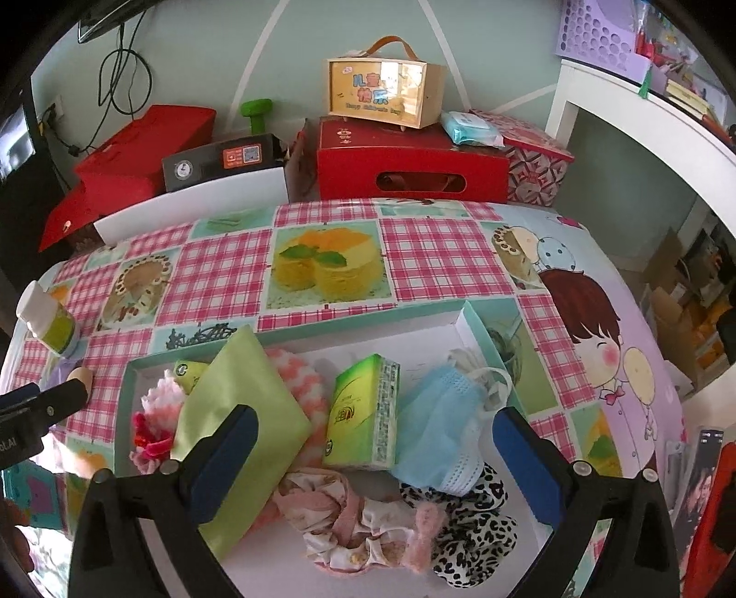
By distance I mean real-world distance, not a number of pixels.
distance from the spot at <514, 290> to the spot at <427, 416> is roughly 7 inches
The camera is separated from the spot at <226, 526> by 4 inches.
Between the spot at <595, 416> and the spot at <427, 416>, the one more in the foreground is the spot at <427, 416>.
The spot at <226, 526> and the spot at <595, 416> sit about 11 inches from each other.
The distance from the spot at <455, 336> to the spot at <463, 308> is 1 inch.
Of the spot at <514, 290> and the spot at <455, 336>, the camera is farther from the spot at <514, 290>.
